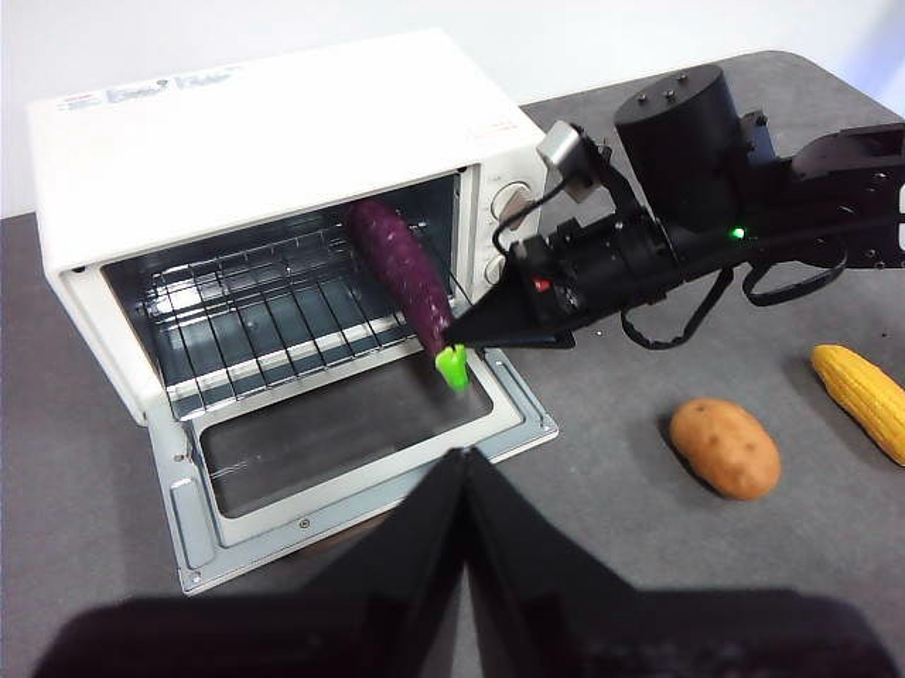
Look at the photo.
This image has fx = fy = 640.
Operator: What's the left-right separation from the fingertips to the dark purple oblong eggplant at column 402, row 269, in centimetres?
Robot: 4.9 centimetres to the left.
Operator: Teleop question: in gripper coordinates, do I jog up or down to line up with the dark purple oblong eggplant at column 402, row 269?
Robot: Down.
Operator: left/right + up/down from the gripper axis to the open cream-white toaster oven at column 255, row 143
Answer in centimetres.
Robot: 15.5 centimetres to the left, 4.1 centimetres up.
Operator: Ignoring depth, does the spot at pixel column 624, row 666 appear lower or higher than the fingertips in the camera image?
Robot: Lower.
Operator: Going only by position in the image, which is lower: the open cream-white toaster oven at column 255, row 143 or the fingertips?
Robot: The fingertips.
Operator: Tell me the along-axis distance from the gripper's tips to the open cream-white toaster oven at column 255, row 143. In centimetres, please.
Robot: Roughly 39.2 centimetres.
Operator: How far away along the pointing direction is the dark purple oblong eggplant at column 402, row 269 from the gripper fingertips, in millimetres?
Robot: Roughly 391 millimetres.
